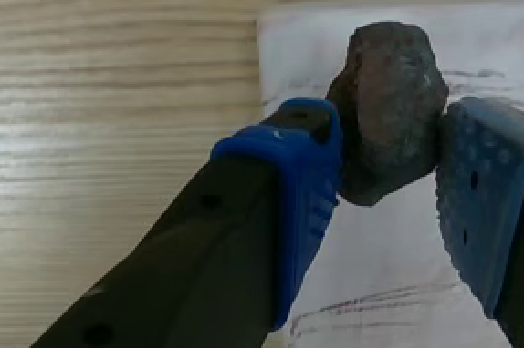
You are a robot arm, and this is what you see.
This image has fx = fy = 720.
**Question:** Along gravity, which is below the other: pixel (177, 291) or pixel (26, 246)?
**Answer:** pixel (26, 246)

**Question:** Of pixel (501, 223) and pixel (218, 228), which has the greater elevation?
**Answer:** pixel (218, 228)

